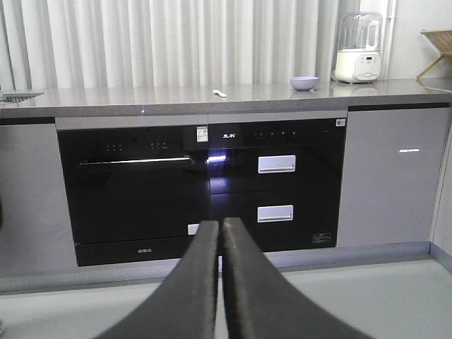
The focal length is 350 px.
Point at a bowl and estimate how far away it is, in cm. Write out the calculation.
Position in the image: (300, 82)
Endpoints: (290, 83), (316, 83)
Size in pixels = 316 - 290 = 26 px
Actual size ≈ 11.7 cm
Distance = focal length × actual size / size in pixels = 350 × 11.7 / 26 = 157.5 cm
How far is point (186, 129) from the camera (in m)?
1.419
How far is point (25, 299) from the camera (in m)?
1.528
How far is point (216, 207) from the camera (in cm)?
154.2
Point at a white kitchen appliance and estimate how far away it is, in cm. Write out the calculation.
Position in the image: (358, 60)
Endpoints: (337, 47), (380, 47)
Size in pixels = 380 - 337 = 43 px
Actual size ≈ 23.4 cm
Distance = focal length × actual size / size in pixels = 350 × 23.4 / 43 = 190.5 cm
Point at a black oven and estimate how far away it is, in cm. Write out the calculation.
Position in the image: (143, 185)
Endpoints: (67, 198), (339, 185)
Size in pixels = √((339 - 67)² + (198 - 185)²) = 272 px
Actual size ≈ 116.4 cm
Distance = focal length × actual size / size in pixels = 350 × 116.4 / 272 = 149.8 cm
